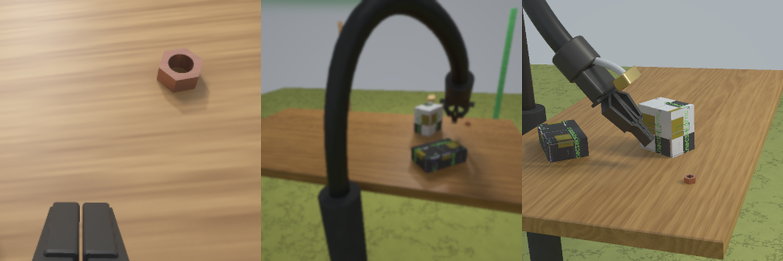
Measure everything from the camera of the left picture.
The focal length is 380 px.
Is the nut at pixel [183, 62] more distant from the camera than 3.9 in?
1. Yes
2. No
-> 1
Guess how far pixel [255, 147] is from the lens.
1. 7.1 in
2. 12.8 in
-> 1
please estimate depth for pixel [179, 183]
1. 12.0 in
2. 6.6 in
-> 2
